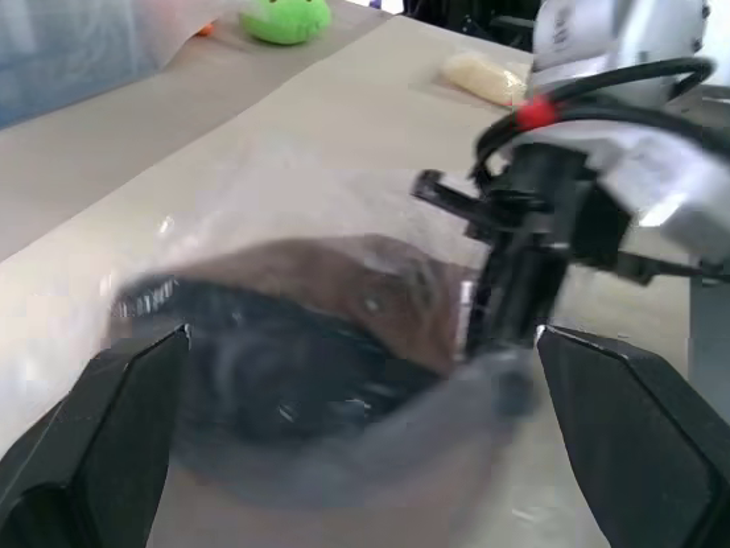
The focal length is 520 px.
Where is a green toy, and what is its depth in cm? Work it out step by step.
Pixel: (273, 20)
Edge pixels: (240, 22), (329, 22)
Size in the image = 329 - 240 = 89 px
Physical size ~ 9.6 cm
Depth = focal length * physical size / size in the image = 520 * 9.6 / 89 = 56.1 cm
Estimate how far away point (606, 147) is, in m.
0.180
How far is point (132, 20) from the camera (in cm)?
41.1
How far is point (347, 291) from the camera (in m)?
0.277
